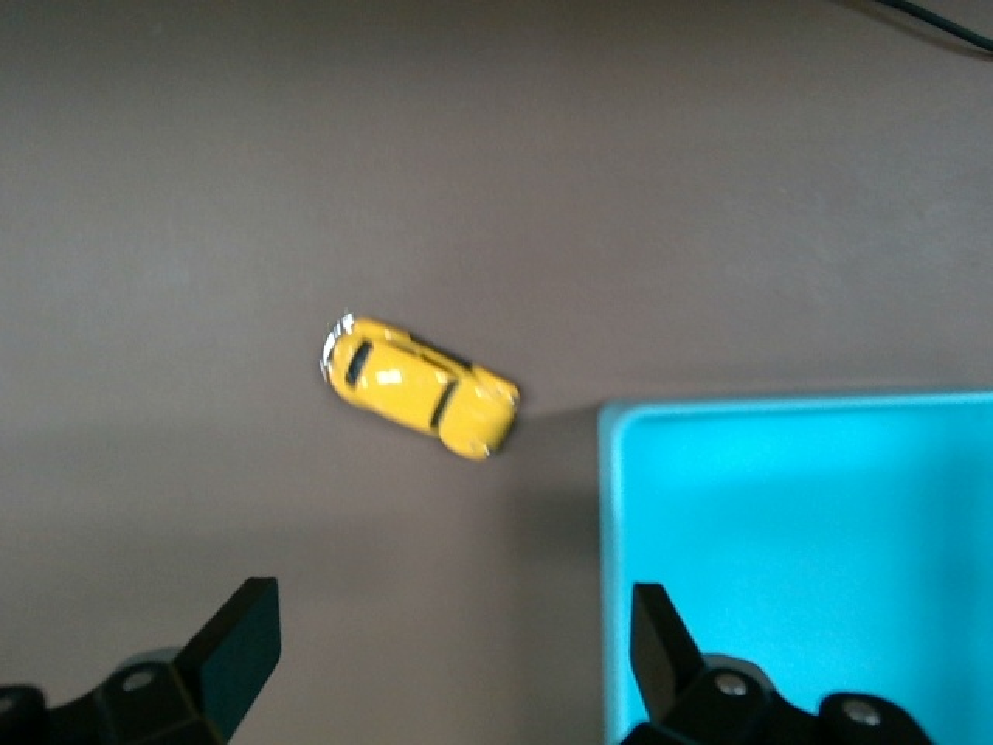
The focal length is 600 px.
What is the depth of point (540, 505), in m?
0.352
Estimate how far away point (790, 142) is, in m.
0.335
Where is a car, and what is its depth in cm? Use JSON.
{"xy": [419, 390], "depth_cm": 31.5}
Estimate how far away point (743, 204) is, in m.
0.338
